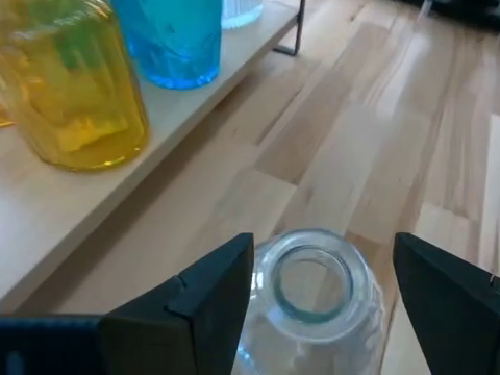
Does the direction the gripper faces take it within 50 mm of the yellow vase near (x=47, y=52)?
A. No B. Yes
A

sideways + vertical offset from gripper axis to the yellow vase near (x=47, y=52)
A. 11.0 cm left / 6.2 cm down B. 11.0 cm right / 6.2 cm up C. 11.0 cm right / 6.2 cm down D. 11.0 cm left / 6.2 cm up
D

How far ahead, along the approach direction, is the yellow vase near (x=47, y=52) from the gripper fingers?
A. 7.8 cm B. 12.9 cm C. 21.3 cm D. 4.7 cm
D

